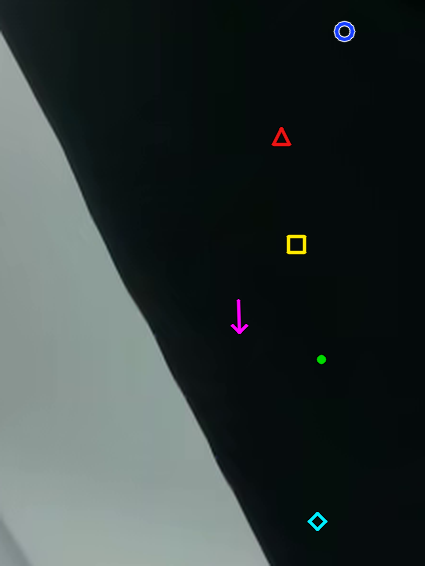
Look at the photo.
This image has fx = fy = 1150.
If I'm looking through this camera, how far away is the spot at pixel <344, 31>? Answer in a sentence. The distance from the camera to the spot at pixel <344, 31> is 38.3 centimetres.
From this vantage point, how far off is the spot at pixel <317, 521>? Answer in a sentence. In this image, the depth of the spot at pixel <317, 521> is roughly 60.3 centimetres.
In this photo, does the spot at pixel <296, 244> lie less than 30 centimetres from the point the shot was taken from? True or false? False.
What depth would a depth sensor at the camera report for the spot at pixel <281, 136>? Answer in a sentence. In this image, the depth of the spot at pixel <281, 136> is roughly 43.6 centimetres.
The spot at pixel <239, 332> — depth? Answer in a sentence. The distance from the camera to the spot at pixel <239, 332> is 54.1 centimetres.
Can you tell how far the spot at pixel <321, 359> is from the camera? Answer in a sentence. The scene depth at the spot at pixel <321, 359> is 50.8 centimetres.
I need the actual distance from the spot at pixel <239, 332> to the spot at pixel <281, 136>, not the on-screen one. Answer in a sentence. The 3D distance between the spot at pixel <239, 332> and the spot at pixel <281, 136> comes to 13.1 centimetres.
